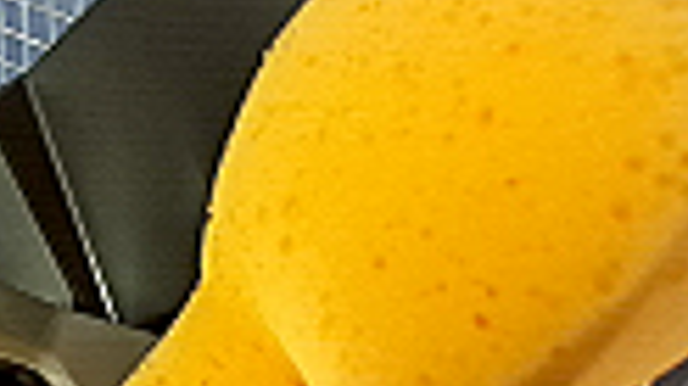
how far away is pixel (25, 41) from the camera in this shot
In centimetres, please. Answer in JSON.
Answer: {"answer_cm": 68.3}
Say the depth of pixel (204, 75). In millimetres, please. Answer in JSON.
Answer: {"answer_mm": 268}
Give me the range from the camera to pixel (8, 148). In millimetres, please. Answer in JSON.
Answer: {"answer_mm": 379}
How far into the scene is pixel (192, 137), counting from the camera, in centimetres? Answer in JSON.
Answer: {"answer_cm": 28.4}
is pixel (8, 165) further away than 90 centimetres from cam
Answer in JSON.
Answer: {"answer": false}
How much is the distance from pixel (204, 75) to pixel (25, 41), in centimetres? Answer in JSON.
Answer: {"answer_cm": 59.2}
